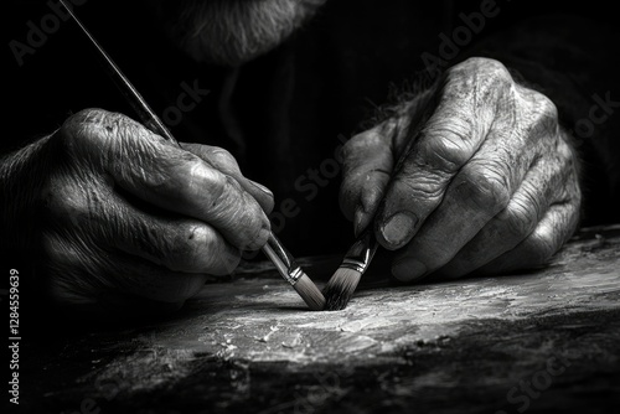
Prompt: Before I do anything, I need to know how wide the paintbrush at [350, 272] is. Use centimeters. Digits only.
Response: 1.0

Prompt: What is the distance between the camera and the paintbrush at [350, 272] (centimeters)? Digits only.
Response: 42.0

